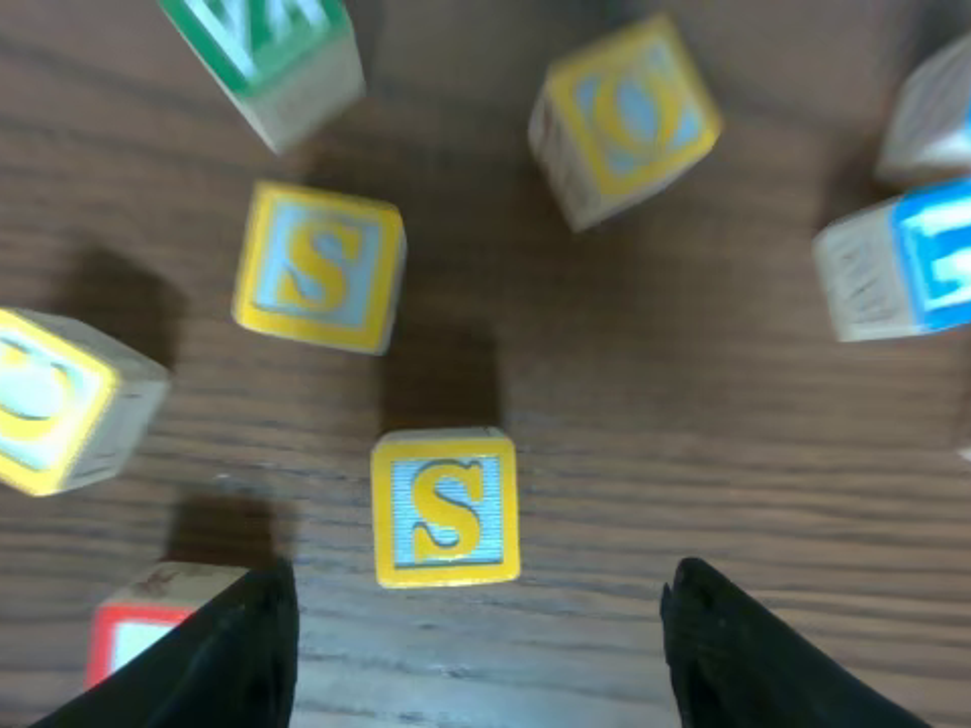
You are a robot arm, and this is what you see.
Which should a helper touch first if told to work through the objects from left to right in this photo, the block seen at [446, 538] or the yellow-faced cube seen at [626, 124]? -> the block
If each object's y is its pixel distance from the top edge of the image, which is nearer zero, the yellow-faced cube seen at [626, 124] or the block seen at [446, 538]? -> the yellow-faced cube
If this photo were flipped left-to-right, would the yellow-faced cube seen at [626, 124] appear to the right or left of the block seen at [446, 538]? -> left
